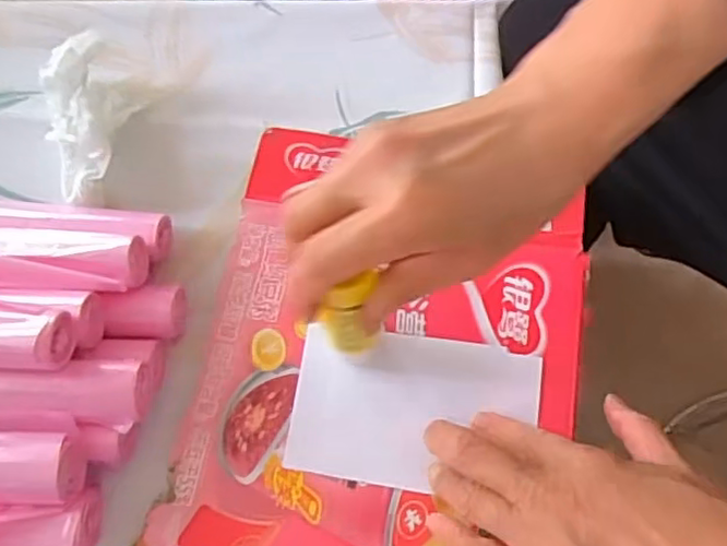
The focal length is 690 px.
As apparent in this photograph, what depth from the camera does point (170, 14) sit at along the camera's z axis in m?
0.481

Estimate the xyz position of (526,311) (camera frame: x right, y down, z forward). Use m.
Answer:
(0.091, 0.022, 0.384)

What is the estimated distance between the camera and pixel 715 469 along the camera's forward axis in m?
0.743

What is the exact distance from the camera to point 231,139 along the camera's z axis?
1.422ft

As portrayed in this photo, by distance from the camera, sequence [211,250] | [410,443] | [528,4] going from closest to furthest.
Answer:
[410,443], [211,250], [528,4]

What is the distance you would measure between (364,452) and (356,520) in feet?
0.110

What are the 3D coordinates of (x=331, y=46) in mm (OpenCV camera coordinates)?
(-22, -152, 464)

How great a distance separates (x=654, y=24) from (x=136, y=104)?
319 millimetres

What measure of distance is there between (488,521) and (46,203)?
30.4 centimetres

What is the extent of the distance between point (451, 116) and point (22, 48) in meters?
0.345

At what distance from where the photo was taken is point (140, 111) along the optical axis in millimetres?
440

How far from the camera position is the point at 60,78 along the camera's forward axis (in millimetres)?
413

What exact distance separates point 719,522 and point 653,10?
189mm

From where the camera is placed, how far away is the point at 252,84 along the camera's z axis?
0.451 meters

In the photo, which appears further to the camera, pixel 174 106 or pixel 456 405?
pixel 174 106

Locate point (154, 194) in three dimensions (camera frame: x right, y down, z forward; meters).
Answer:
(-0.126, -0.047, 0.419)

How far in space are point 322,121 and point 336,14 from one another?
8.9cm

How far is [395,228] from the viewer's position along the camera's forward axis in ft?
0.780

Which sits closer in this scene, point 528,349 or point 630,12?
point 630,12

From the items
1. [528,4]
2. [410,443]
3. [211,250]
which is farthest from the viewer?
[528,4]

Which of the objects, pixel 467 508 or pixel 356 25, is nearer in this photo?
pixel 467 508

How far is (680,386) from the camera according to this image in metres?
0.834

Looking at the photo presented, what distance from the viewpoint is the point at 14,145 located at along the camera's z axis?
43.6 cm
